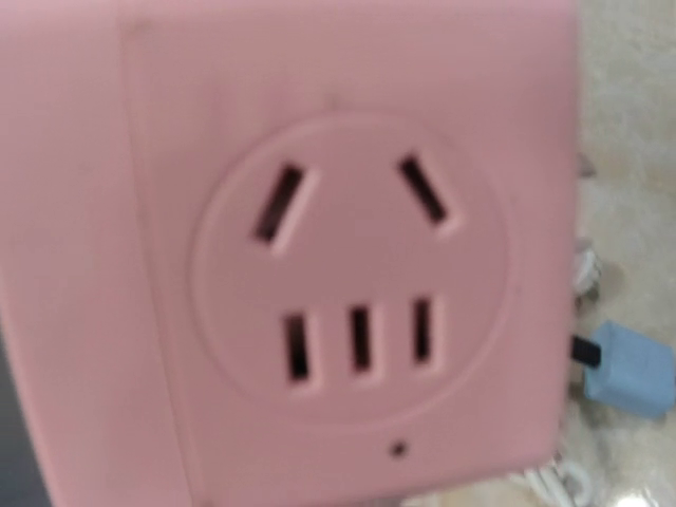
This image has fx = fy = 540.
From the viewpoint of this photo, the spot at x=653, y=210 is 35.3 centimetres away.
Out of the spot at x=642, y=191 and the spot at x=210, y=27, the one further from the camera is the spot at x=642, y=191.
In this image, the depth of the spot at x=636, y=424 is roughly 27.5 centimetres.
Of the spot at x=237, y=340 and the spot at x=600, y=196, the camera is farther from the spot at x=600, y=196.
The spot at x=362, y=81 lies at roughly 4.5 centimetres from the camera.
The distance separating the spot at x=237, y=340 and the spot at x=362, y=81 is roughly 2.6 centimetres.
